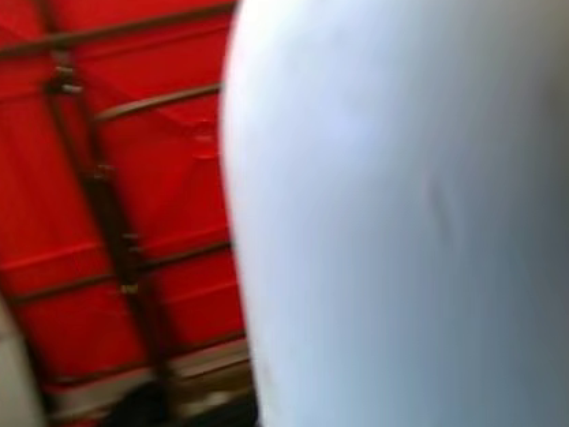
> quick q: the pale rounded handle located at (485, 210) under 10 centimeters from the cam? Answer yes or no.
Yes.
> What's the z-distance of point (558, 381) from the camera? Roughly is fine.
5 centimeters.
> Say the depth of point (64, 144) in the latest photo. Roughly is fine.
87 centimeters.
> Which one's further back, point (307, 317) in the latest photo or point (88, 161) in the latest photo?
Point (88, 161) in the latest photo.
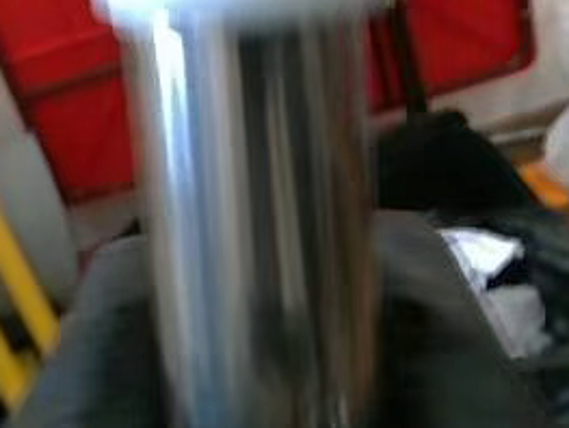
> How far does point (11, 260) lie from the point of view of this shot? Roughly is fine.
117 centimeters.
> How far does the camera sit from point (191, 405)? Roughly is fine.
7 centimeters.
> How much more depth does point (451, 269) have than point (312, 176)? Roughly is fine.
2 centimeters.
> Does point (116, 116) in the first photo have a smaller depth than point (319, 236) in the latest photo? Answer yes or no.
No.
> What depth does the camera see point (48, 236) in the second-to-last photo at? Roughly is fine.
95 centimeters.
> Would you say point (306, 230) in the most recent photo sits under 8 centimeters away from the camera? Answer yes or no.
Yes.
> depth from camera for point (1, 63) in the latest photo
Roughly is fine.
127 centimeters.
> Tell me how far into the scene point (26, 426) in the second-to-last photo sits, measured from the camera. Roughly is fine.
89 centimeters.
